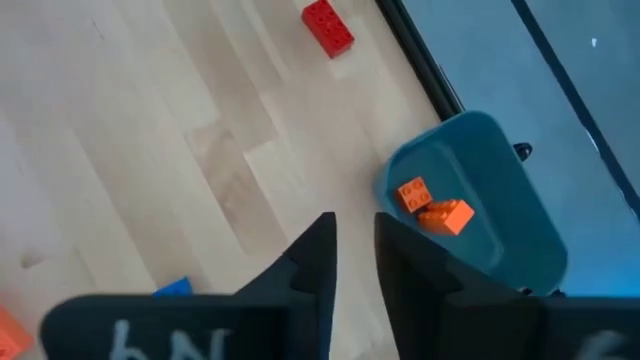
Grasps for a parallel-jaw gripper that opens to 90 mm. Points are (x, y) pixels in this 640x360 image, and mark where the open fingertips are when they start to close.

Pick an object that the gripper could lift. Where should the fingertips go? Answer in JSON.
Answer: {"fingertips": [[413, 233], [461, 191]]}

